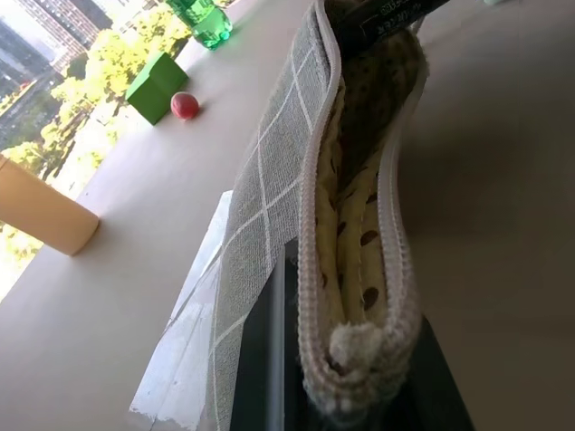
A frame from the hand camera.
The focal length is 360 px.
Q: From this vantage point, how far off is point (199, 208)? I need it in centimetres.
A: The depth is 28.4 centimetres.
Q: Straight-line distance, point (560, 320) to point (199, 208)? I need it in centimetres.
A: Around 24.0 centimetres.
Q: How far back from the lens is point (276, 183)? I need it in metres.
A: 0.122 metres.
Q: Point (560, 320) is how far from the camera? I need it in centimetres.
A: I'd say 9.3 centimetres.
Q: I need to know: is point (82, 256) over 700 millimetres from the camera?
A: Nope.
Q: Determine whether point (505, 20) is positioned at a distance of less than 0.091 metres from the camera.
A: Nope.
